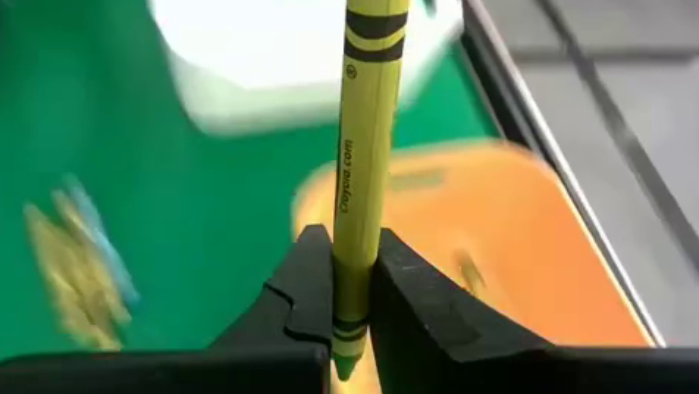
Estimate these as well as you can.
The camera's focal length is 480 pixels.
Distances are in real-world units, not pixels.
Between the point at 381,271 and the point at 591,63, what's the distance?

1.995m

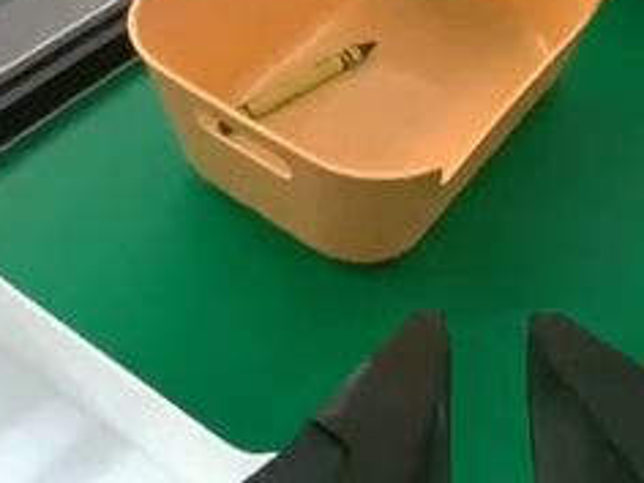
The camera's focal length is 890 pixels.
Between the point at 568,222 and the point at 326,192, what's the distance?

0.127m

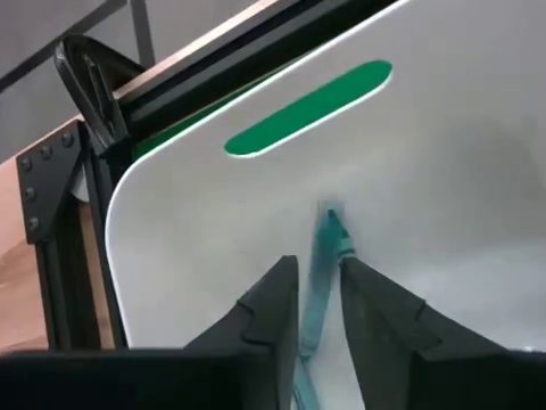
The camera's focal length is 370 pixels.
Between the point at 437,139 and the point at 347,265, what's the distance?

0.072m

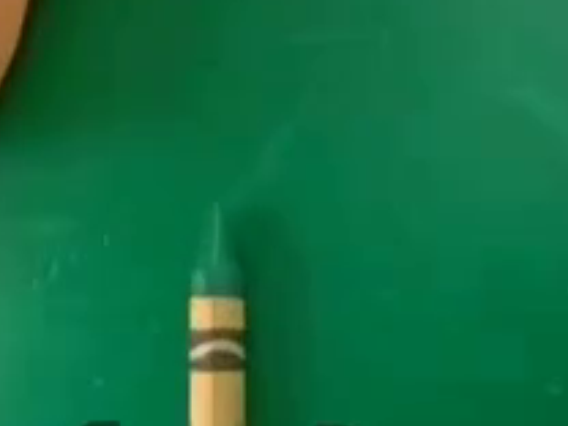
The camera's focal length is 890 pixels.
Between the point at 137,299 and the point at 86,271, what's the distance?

0.011m

